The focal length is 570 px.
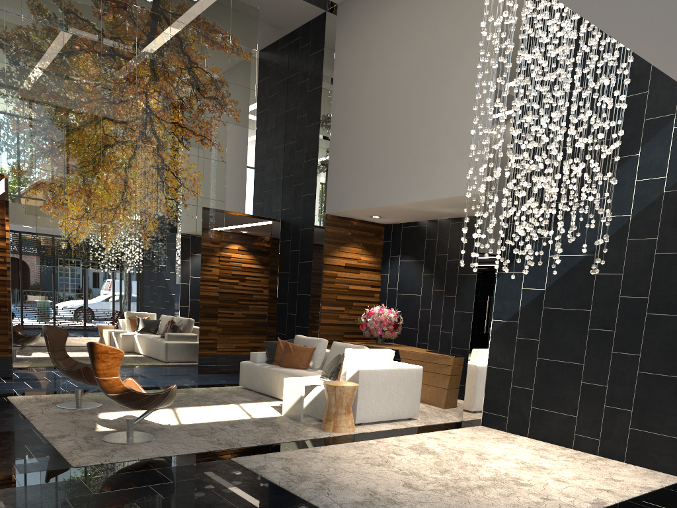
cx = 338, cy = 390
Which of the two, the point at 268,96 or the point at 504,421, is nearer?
the point at 504,421

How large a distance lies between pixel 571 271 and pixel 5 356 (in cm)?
979

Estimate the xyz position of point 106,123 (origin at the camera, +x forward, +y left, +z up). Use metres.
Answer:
(7.50, 3.05, 3.52)

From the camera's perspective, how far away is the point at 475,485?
4601 millimetres

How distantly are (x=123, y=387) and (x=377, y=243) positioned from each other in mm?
6229

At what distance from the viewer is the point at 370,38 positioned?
326 inches

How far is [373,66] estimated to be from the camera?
27.1 ft

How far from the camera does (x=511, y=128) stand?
5097 millimetres

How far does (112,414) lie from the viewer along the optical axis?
20.7 feet

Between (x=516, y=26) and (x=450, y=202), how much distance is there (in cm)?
205

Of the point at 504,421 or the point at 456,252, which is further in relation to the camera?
the point at 456,252

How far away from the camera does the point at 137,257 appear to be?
8.02 meters

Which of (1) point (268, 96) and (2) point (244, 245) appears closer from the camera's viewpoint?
(1) point (268, 96)

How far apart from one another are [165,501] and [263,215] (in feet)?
24.2

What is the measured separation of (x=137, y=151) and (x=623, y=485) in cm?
721

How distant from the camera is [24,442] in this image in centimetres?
502

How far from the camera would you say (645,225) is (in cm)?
540

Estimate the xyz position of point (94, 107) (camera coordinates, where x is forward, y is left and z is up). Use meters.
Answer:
(7.38, 3.16, 3.67)

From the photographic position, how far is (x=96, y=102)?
7384mm

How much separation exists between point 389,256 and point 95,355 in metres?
6.27

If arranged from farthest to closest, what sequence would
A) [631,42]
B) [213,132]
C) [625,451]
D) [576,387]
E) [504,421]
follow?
[213,132] → [504,421] → [576,387] → [625,451] → [631,42]

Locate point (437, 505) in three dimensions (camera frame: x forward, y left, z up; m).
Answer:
(4.09, -0.71, -0.82)

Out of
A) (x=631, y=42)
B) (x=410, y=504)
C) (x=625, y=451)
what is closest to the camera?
(x=631, y=42)
